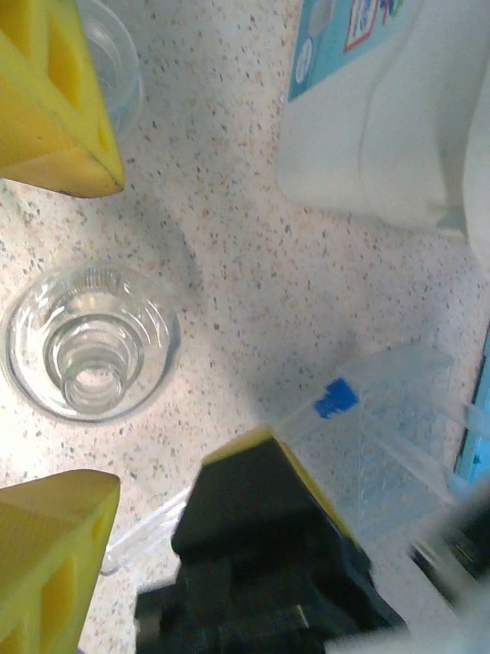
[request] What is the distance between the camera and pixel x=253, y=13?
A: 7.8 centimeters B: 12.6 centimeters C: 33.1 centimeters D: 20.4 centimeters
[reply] D: 20.4 centimeters
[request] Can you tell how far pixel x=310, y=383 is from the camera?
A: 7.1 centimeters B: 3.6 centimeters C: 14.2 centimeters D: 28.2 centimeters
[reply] D: 28.2 centimeters
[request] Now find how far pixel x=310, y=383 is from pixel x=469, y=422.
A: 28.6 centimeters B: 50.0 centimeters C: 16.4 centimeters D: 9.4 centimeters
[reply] C: 16.4 centimeters
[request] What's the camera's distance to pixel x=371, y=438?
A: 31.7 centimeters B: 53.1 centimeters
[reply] A: 31.7 centimeters
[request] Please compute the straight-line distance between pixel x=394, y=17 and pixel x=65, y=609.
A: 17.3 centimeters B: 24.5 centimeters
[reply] A: 17.3 centimeters
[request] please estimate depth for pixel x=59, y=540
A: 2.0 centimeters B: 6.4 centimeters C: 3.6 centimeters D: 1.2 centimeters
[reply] B: 6.4 centimeters
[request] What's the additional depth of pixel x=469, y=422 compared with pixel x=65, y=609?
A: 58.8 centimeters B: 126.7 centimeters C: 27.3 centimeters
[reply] C: 27.3 centimeters
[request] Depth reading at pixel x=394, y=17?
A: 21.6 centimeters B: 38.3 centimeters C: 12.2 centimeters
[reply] C: 12.2 centimeters
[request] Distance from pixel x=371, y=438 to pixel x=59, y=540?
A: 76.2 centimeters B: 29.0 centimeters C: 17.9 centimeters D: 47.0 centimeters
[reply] B: 29.0 centimeters
